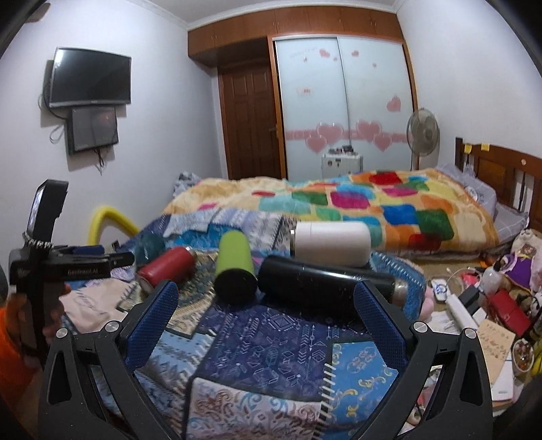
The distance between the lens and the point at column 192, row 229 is 71.1cm.
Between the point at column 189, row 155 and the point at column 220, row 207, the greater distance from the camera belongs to the point at column 189, row 155.
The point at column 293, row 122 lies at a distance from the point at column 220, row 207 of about 168.8cm.
